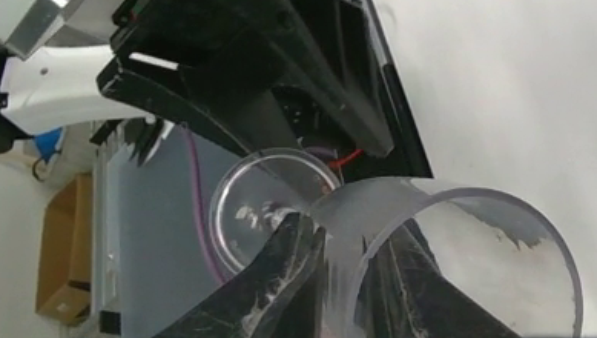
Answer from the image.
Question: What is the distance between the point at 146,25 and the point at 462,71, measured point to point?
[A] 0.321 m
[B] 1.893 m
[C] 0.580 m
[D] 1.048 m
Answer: A

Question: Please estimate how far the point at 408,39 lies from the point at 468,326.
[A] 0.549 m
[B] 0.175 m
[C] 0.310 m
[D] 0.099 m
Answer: A

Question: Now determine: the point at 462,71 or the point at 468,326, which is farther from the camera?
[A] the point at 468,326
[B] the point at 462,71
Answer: B

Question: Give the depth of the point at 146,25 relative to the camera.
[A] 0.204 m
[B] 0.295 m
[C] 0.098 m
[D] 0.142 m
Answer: B

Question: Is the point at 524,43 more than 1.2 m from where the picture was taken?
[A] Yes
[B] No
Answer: B

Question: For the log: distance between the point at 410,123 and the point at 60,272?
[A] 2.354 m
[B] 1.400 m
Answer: A

